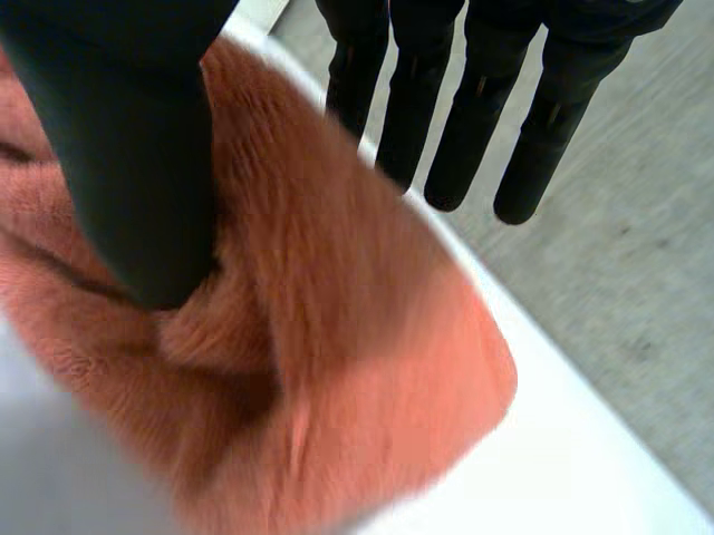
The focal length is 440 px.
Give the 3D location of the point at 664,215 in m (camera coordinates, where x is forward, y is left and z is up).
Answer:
(0.488, -0.349, 0.054)

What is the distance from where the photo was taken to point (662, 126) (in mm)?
489

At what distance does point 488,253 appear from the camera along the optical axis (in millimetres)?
598

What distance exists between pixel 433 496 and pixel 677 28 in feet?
1.862

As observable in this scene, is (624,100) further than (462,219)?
No

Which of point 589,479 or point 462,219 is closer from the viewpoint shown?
point 589,479

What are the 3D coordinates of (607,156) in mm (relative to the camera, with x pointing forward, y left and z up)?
(519, -303, 128)

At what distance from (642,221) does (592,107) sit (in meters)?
0.150

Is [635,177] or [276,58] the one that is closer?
[635,177]

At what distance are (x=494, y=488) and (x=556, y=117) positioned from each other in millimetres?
191

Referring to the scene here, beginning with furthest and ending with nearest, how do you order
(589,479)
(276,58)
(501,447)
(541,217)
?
(276,58)
(541,217)
(589,479)
(501,447)

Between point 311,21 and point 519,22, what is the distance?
76.5 centimetres

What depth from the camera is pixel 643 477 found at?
405 mm

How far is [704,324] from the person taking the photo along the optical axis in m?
0.466

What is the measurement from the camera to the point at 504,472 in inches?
9.70

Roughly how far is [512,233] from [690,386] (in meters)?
0.257

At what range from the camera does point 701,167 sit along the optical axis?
47.0 centimetres

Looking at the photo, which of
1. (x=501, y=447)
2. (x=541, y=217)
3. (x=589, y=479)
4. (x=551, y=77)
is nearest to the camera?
(x=551, y=77)

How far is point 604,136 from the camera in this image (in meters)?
0.522

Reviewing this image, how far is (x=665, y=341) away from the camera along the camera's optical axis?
1.593ft

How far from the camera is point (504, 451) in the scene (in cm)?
26.3

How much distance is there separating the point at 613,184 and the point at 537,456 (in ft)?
1.210

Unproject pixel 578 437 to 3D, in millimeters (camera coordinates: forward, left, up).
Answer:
(363, -188, -145)
